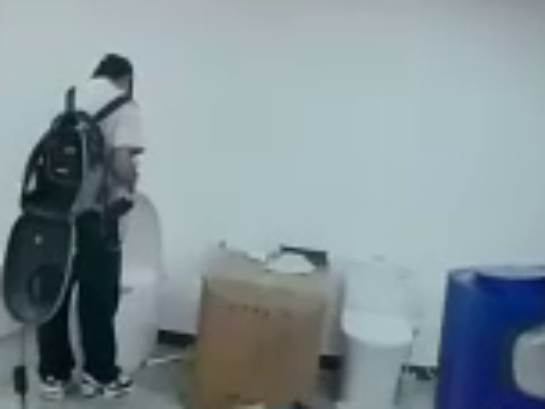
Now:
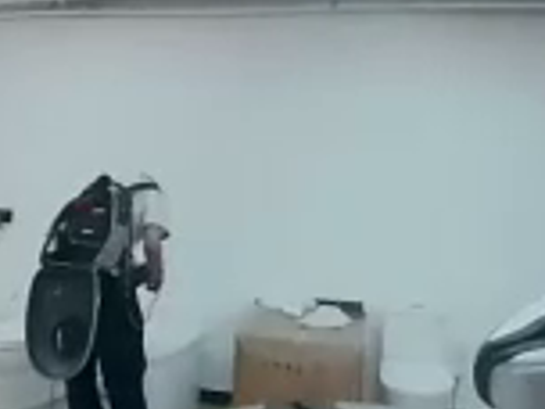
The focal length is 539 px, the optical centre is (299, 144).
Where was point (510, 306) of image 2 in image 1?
[475, 265]
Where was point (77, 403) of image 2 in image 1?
[46, 345]
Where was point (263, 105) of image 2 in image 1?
[242, 48]
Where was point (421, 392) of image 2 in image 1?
[381, 344]
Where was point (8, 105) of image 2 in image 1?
out of view
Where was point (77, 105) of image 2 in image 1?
[48, 33]
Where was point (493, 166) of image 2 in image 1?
[465, 129]
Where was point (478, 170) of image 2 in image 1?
[451, 131]
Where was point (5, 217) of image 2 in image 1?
out of view
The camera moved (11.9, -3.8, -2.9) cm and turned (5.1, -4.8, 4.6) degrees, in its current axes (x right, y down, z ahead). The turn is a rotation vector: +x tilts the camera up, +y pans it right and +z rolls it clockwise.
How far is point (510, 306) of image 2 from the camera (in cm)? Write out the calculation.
In image 1: (475, 265)
Lens distortion: too large to triangulate
Depth: about 311.4 cm
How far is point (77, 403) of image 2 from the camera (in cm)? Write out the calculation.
In image 1: (46, 345)
Lens distortion: too large to triangulate
Depth: about 228.5 cm
